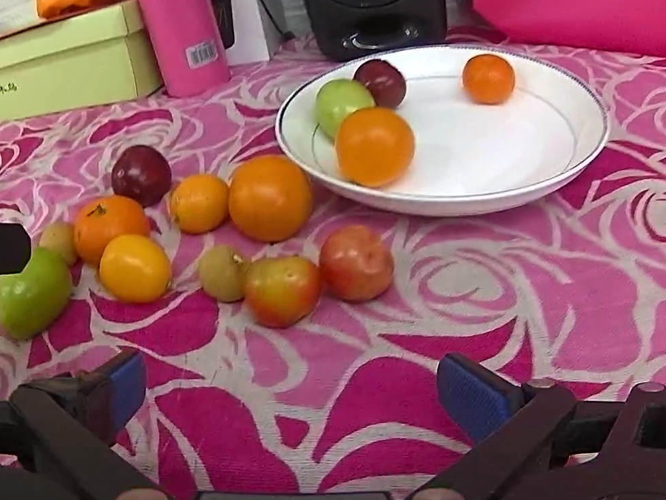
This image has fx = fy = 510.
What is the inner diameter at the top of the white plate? 19.3 cm
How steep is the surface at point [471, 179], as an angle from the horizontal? 1°
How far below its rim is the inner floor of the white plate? 2.5 cm
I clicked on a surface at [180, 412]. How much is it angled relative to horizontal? 0°
